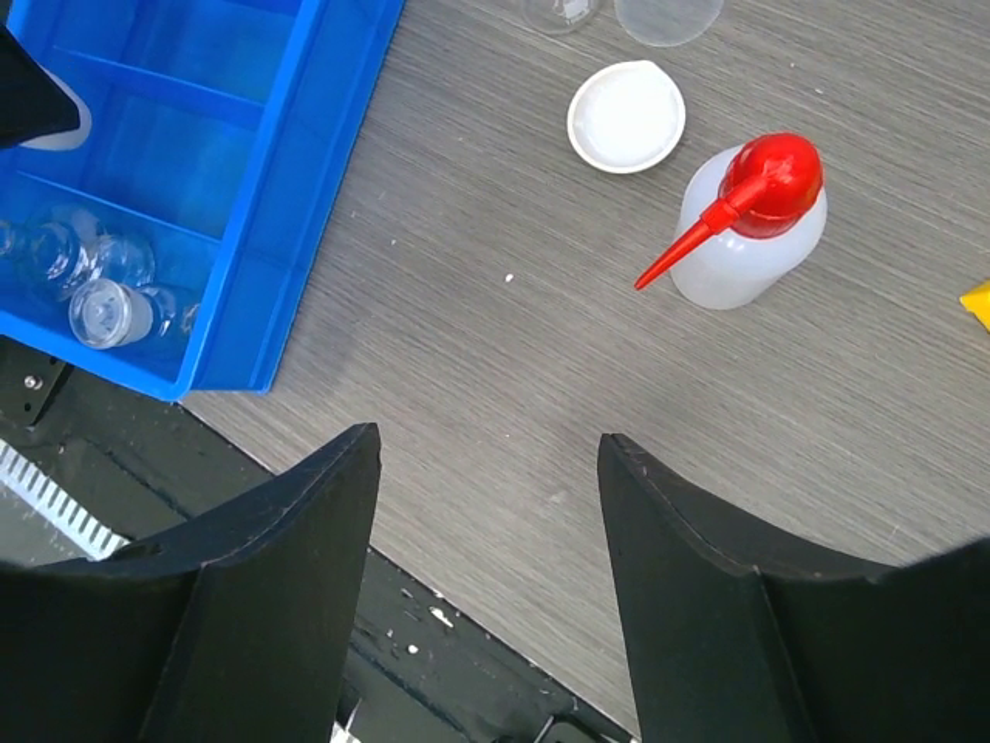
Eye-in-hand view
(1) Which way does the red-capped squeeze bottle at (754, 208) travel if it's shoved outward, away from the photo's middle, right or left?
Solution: right
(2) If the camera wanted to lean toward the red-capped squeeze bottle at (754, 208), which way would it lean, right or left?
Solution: right
